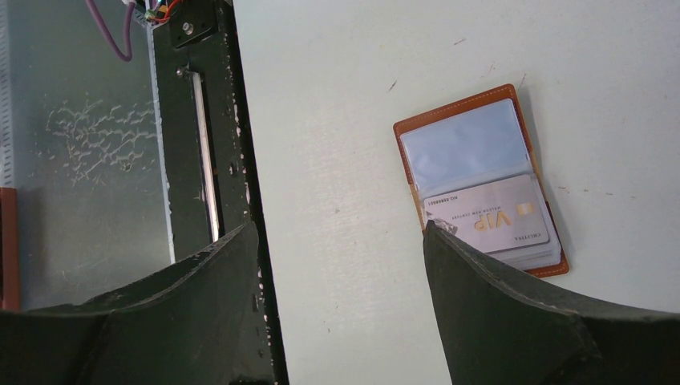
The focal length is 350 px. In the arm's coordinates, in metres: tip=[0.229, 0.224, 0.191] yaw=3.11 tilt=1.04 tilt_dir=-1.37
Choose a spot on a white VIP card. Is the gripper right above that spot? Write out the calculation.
White VIP card: at (489, 214)
Going straight down, the gripper lands at: (414, 230)
Gap right in the image ≈ 0.065 m
Gap up in the image ≈ 0.013 m
Image right, in the arm's axes = (cos(yaw), sin(yaw)) = (cos(3.11), sin(3.11)) = (-1.000, 0.032)
Image up, in the arm's axes = (-sin(yaw), cos(yaw)) = (-0.032, -1.000)
Move = gap right × image right + gap up × image up = 0.065 × (-1.000, 0.032) + 0.013 × (-0.032, -1.000) = (-0.065, -0.011) m
New position = tip + move = (0.229, 0.224) + (-0.065, -0.011) = (0.164, 0.213) m
Distance to move = √((-0.065)² + (-0.011)²) = 0.066 m
Lined up (within 0.02 m)? 0.066 ≥ 0.02, so no
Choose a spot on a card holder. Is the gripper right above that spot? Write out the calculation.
Card holder: at (463, 142)
Going straight down, the gripper lands at: (414, 230)
Gap right in the image ≈ 0.047 m
Gap up in the image ≈ 0.074 m
Image right, in the arm's axes = (cos(yaw), sin(yaw)) = (cos(3.11), sin(3.11)) = (-1.000, 0.032)
Image up, in the arm's axes = (-sin(yaw), cos(yaw)) = (-0.032, -1.000)
Move = gap right × image right + gap up × image up = 0.047 × (-1.000, 0.032) + 0.074 × (-0.032, -1.000) = (-0.049, -0.072) m
New position = tip + move = (0.229, 0.224) + (-0.049, -0.072) = (0.180, 0.152) m
Distance to move = √((-0.049)² + (-0.072)²) = 0.087 m
Lined up (within 0.02 m)? 0.087 ≥ 0.02, so no
